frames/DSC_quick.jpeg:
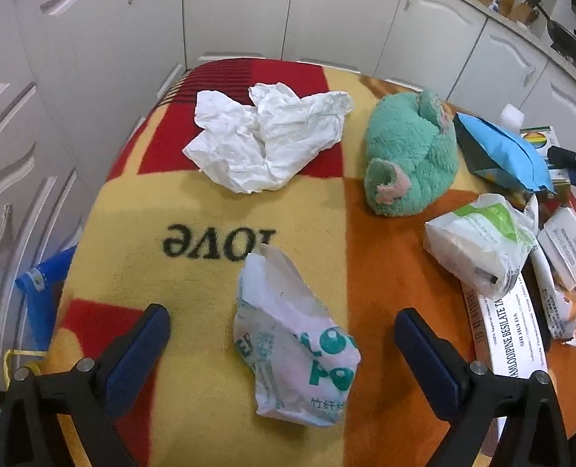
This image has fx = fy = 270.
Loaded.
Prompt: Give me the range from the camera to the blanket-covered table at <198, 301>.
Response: Approximately 11.0 centimetres

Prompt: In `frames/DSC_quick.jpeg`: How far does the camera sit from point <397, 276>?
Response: Approximately 12.9 centimetres

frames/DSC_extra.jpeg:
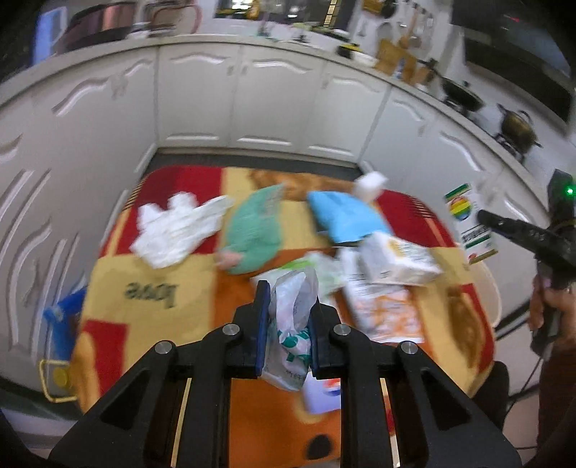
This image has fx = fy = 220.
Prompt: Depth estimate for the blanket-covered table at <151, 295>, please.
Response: Approximately 18.4 centimetres

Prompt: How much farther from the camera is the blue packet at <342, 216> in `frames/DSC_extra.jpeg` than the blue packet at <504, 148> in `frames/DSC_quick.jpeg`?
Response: 10.1 centimetres

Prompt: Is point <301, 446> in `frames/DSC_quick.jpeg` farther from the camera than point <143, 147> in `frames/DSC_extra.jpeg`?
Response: No

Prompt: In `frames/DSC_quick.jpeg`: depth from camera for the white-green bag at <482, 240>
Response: Approximately 10.6 centimetres

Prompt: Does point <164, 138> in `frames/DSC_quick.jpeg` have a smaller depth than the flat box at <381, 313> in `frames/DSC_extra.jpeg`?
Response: Yes

